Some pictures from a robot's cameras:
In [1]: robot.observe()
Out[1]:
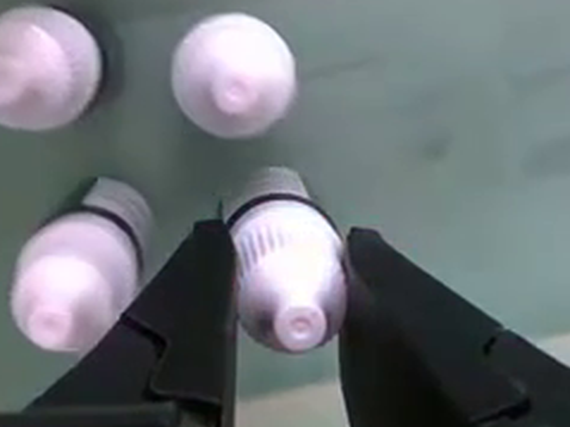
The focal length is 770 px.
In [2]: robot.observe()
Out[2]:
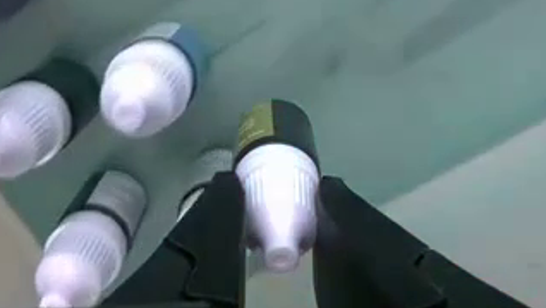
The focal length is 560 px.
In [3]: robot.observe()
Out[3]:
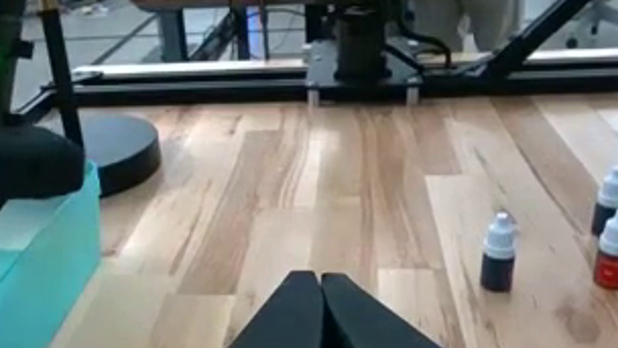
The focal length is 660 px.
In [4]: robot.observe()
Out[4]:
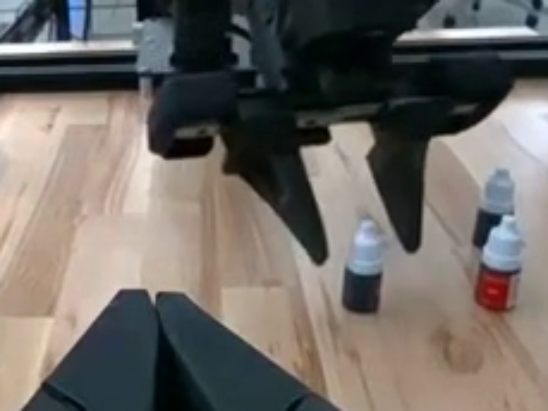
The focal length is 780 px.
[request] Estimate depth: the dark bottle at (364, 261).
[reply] 16.1 in
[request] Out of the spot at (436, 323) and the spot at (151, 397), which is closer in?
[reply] the spot at (151, 397)
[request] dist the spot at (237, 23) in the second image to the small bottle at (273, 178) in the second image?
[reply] 2.1 in
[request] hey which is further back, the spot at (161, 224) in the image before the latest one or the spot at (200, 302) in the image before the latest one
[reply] the spot at (161, 224) in the image before the latest one
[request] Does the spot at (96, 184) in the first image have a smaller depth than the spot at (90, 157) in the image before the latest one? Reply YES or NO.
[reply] YES
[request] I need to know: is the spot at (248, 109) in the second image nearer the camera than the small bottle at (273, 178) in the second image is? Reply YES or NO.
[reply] NO
